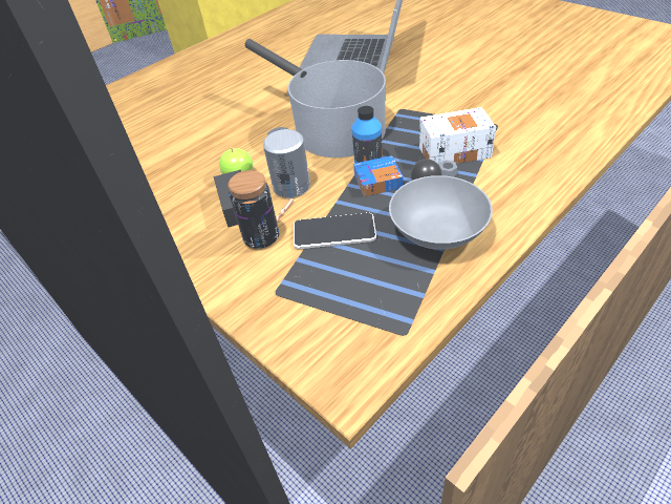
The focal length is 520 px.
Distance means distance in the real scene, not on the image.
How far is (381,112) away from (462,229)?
0.322m

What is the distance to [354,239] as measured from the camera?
34.99 inches

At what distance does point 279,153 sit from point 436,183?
0.284 meters

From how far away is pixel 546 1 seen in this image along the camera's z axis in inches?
60.08

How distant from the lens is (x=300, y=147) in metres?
0.932

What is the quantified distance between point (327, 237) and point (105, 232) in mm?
606

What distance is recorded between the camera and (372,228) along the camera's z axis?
0.904 m

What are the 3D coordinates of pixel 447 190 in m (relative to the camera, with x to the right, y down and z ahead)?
(0.199, -0.110, 0.921)

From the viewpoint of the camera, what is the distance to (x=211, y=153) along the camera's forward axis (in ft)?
3.693

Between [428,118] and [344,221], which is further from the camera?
[428,118]

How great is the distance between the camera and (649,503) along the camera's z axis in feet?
3.961

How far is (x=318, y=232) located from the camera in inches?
35.81

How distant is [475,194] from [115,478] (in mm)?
1175

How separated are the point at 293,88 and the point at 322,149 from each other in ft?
0.488

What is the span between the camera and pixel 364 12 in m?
1.587

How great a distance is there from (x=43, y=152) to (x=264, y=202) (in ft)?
1.796

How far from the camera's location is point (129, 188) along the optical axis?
25.0 cm

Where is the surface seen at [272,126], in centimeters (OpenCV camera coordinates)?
(-14.4, -28.5, 118.0)

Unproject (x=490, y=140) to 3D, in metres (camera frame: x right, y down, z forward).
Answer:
(0.299, -0.216, 0.995)
